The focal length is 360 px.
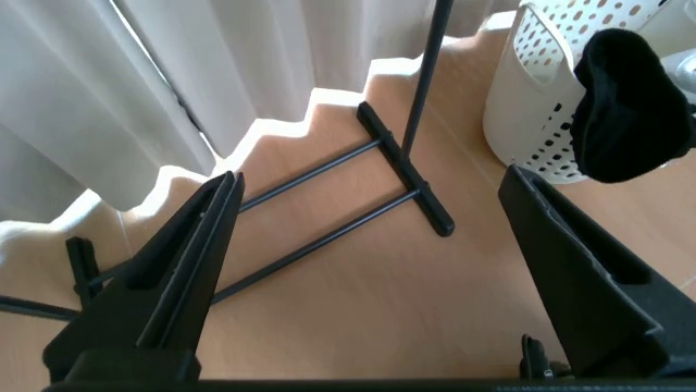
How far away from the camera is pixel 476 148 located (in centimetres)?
92.7

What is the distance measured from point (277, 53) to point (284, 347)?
61.2 centimetres

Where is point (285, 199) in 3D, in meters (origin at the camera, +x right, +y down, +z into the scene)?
(-0.146, 0.013, 0.878)

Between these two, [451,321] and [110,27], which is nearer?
[110,27]

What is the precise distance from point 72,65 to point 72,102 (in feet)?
0.22

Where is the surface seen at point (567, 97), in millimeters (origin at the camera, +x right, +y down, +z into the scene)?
(379, -164, 598)

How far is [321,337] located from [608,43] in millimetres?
738

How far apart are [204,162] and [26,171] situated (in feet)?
1.09

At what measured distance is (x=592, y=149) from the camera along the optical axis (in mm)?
561

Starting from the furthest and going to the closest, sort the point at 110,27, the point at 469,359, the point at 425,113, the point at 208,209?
the point at 425,113 → the point at 469,359 → the point at 110,27 → the point at 208,209

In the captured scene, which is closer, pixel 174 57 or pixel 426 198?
pixel 174 57

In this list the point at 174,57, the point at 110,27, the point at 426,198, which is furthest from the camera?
the point at 426,198

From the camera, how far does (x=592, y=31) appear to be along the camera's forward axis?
848mm

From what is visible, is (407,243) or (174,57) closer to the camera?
(174,57)

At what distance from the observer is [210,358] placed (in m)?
0.73

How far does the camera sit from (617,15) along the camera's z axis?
0.81m

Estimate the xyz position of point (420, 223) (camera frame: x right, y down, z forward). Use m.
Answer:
(0.179, 0.070, 0.842)

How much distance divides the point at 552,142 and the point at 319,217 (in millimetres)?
529

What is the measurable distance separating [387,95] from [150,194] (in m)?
0.68

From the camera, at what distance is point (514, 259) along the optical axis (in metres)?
0.80

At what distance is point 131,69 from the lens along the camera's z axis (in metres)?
0.58

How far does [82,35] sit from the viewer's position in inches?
20.94

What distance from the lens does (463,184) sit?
0.88 meters
